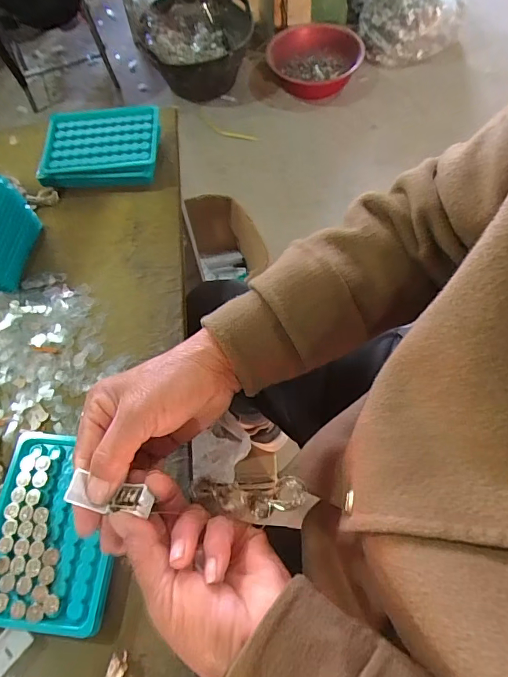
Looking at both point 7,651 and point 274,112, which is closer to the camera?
point 7,651

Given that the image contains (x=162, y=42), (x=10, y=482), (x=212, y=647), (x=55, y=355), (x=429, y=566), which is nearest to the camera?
(x=429, y=566)

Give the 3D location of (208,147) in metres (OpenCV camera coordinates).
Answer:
(-0.160, -0.672, 1.492)

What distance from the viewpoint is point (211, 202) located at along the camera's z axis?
104.6 centimetres

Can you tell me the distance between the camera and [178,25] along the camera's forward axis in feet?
4.979

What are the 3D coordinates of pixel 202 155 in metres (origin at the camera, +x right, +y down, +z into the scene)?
(-0.178, -0.635, 1.472)

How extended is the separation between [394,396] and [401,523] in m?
0.068

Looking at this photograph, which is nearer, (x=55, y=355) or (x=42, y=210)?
(x=55, y=355)

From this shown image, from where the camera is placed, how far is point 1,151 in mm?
515

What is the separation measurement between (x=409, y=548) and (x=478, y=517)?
0.034 m

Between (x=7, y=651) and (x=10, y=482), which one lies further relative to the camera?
(x=10, y=482)

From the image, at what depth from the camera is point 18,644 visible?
11.24 inches

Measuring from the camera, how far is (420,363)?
0.746 feet

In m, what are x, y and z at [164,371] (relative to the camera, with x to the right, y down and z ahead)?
(-0.057, 0.021, 0.269)

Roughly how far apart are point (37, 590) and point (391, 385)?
27.4cm

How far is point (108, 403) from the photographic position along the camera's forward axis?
272mm

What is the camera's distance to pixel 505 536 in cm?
18.0

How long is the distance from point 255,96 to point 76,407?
1623mm

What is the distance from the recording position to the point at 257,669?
0.669 feet

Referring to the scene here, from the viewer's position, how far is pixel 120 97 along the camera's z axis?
1.693 m

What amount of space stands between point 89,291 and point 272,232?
1.012 meters

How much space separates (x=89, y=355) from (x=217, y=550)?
22.3 cm

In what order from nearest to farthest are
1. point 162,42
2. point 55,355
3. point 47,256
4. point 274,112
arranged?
point 55,355
point 47,256
point 162,42
point 274,112
